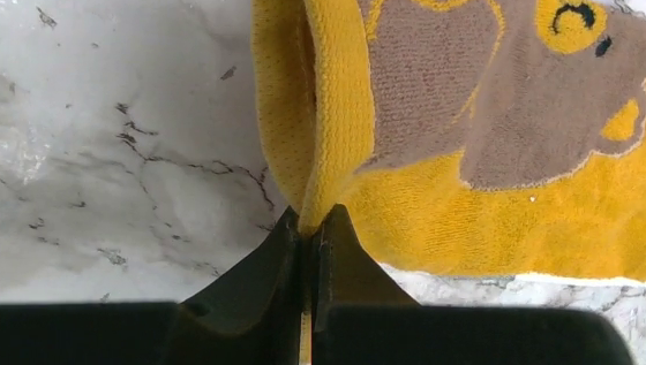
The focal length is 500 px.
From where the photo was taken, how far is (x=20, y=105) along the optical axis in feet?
0.493

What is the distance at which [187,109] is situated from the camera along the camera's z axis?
16.8 centimetres

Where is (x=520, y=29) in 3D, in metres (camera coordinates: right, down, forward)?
(0.075, -0.059, 0.185)

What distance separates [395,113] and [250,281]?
0.088 metres

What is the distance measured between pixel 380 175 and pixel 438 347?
0.146 metres

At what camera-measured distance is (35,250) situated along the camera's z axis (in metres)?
0.165

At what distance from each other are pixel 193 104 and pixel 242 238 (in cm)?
5.4

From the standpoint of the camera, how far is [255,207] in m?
0.188

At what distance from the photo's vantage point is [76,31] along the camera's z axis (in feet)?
0.489

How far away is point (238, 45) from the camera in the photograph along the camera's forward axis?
16.7cm

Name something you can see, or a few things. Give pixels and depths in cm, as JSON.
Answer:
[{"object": "towel", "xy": [558, 169], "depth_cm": 22.2}]

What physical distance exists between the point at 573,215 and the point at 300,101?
15.8cm

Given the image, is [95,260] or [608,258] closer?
[95,260]

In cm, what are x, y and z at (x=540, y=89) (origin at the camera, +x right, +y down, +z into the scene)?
(9.0, -3.9, 20.2)

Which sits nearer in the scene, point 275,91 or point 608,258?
point 275,91

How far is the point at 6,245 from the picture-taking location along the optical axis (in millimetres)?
162

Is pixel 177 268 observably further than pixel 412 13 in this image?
Yes

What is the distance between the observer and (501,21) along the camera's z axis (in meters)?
0.176
